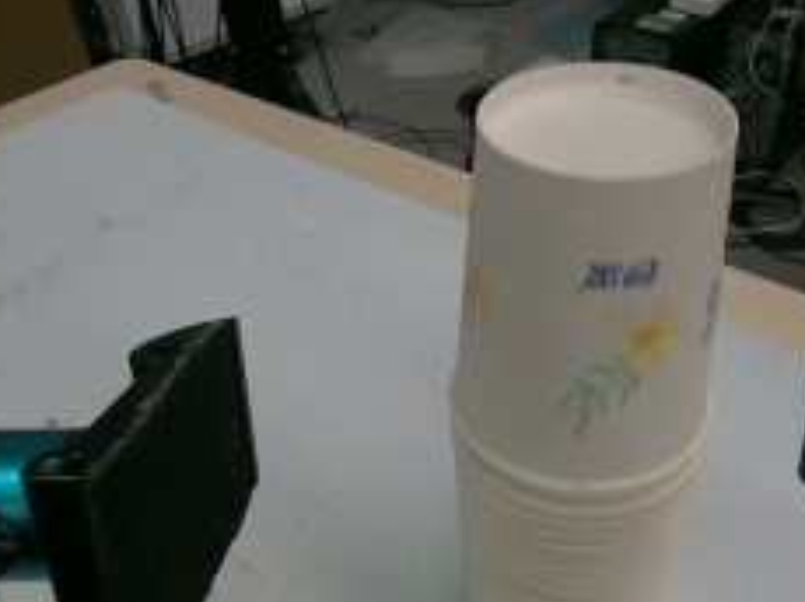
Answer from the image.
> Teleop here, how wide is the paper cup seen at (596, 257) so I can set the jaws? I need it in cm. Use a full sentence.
The paper cup seen at (596, 257) has a width of 5.5cm.
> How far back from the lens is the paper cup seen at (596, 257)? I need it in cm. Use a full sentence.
The distance from the camera to the paper cup seen at (596, 257) is 14.9cm.
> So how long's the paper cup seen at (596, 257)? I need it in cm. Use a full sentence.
The object referred to as the paper cup seen at (596, 257) is roughly 9.8cm long.
